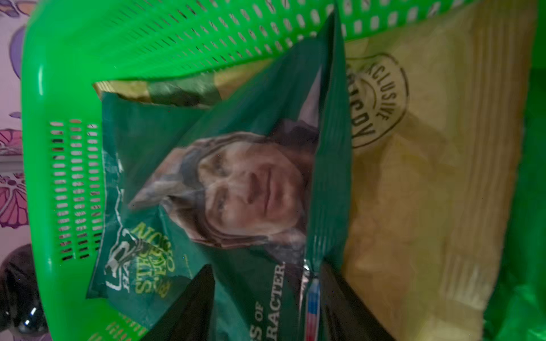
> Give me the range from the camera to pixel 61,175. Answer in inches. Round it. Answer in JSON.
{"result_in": 7}
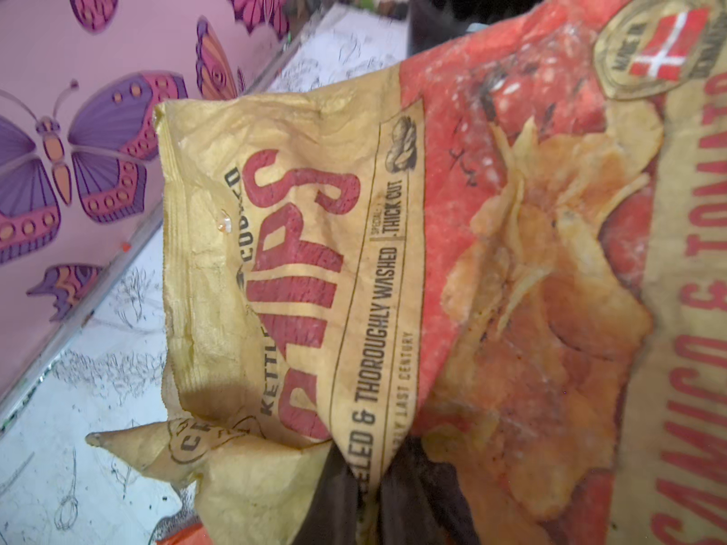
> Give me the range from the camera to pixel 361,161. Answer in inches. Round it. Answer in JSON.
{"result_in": 5}
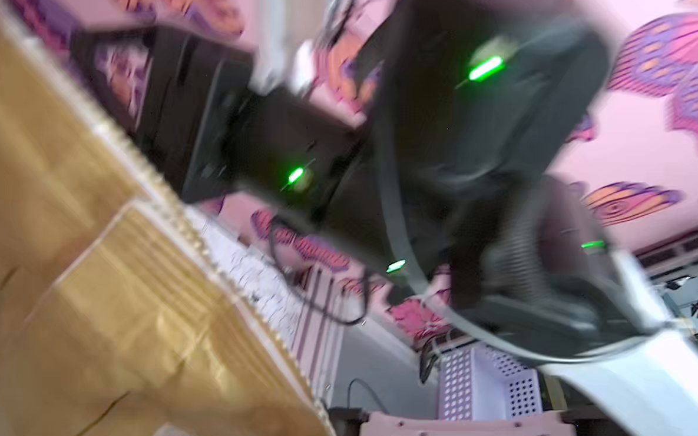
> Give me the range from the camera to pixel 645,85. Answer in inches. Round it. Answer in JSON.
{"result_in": 18}
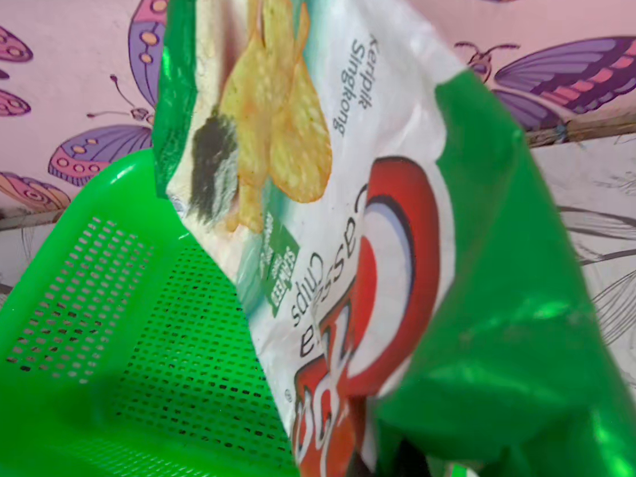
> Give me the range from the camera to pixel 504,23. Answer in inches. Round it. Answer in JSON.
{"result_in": 12}
